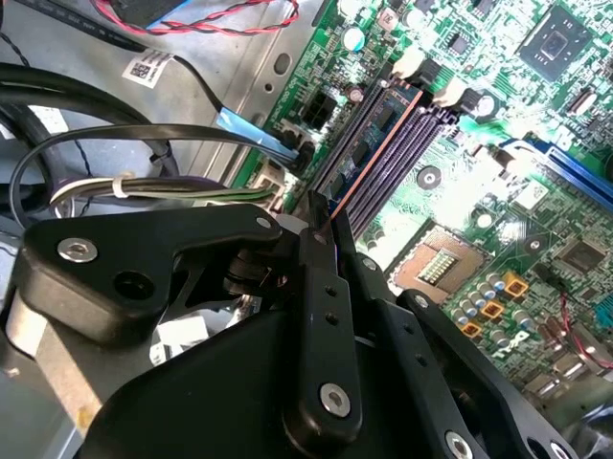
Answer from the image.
Find the distance between the spot at pixel 156,61 and the camera.
Answer:
Approx. 15.3 cm.
Going by depth from the camera, is the spot at pixel 363,111 the nearer one relative to the spot at pixel 554,230? Write 1 for yes and 0 for no.
Answer:
1
The spot at pixel 504,167 is it farther from camera than the spot at pixel 387,288? Write 1 for yes and 0 for no.
Answer:
1
Work out which of the spot at pixel 383,82 and the spot at pixel 328,404 is closer to the camera.
Answer:
The spot at pixel 328,404.
Next, the distance between the spot at pixel 383,82 and the spot at pixel 504,167.
Answer:
Approx. 6.9 cm.
